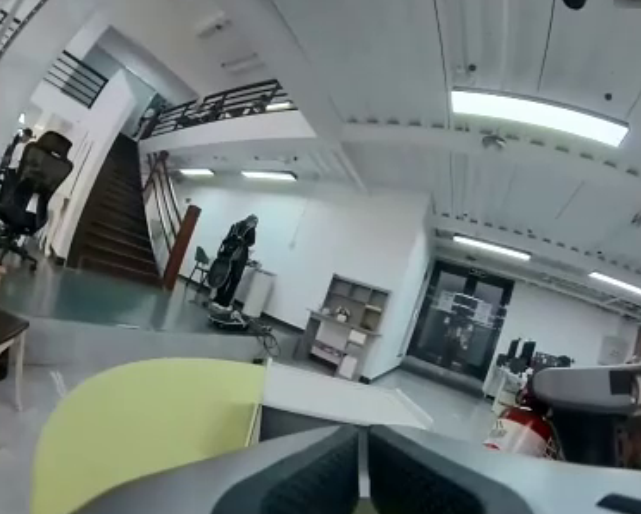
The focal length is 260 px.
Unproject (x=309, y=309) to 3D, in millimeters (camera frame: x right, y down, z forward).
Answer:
(-163, 719, 3545)

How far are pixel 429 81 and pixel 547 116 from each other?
3.416 feet

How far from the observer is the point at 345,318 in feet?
11.56

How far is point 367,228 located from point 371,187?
71.9 centimetres

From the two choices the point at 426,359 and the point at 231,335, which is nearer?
the point at 231,335

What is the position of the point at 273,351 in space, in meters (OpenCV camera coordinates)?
(-0.588, 1.106, 2.983)

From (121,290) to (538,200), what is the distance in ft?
16.01

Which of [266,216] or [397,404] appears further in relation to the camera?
[266,216]

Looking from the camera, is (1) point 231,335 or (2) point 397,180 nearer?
(1) point 231,335

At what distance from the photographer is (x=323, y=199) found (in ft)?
14.47

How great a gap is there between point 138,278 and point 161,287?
33.6 cm

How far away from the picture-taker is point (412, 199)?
146.05 inches

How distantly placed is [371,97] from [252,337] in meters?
2.74

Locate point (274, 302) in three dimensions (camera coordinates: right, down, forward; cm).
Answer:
(-75.5, 73.3, 421.7)

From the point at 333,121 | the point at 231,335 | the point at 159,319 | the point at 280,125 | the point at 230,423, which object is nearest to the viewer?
the point at 230,423

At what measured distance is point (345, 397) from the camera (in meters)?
0.35

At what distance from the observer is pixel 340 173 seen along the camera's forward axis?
423.4 cm

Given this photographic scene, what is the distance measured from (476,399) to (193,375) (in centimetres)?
554.8

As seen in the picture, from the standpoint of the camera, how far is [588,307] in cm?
367.2

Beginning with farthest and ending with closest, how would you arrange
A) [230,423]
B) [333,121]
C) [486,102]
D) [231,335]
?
[333,121] > [231,335] > [486,102] > [230,423]

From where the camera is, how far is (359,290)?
11.747ft

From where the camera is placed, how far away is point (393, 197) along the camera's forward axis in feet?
12.62

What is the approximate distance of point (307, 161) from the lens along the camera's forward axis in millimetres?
4238
